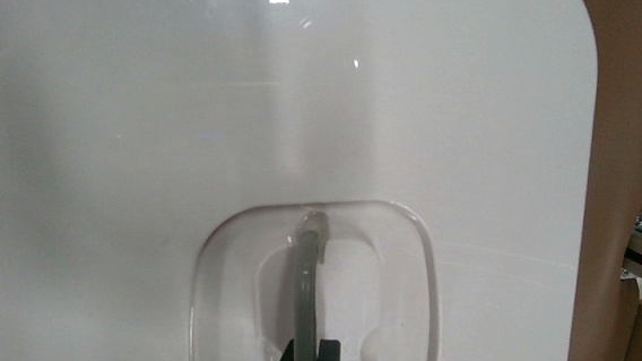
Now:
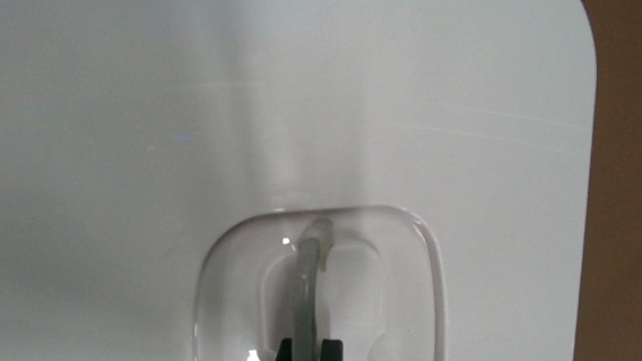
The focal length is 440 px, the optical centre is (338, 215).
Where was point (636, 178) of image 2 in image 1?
hidden
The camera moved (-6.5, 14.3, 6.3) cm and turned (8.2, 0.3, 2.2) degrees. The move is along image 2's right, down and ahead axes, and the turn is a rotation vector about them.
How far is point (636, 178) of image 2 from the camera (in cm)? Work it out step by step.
Match in image 1: hidden, so can't triangulate
Depth by eye ≈ 37.8 cm
